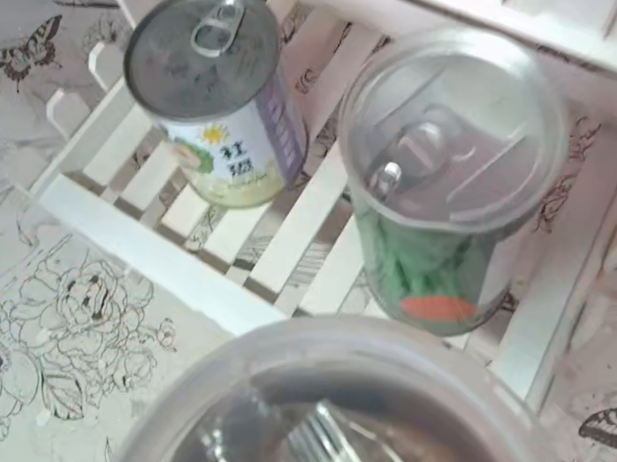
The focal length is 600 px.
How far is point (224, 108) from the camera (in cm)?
26.0
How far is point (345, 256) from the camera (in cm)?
31.2
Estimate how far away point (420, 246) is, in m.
0.197
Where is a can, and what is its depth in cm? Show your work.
Location: (204, 70)
Endpoints: (152, 117), (287, 81)
Size in pixels = sqrt((287 - 152)^2 + (117 - 81)^2) = 140 px
True size ≈ 6.2 cm
Depth = focal length * true size / size in pixels = 600 * 6.2 / 140 = 26.6 cm
